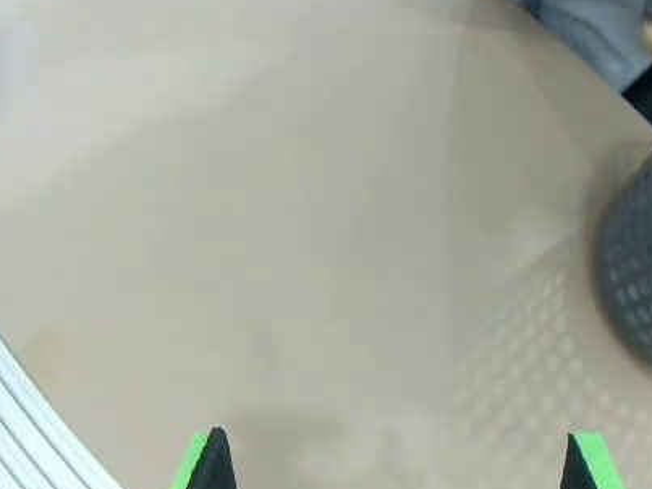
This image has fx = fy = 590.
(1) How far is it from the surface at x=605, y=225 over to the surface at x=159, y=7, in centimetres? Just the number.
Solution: 47.2
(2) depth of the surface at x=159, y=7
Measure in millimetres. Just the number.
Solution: 541
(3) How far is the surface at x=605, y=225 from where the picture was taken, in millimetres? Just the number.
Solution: 465
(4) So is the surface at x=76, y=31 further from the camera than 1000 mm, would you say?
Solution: Nope.
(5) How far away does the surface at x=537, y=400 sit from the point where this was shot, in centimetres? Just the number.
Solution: 44.2
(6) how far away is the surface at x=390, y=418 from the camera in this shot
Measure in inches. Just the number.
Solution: 17.0
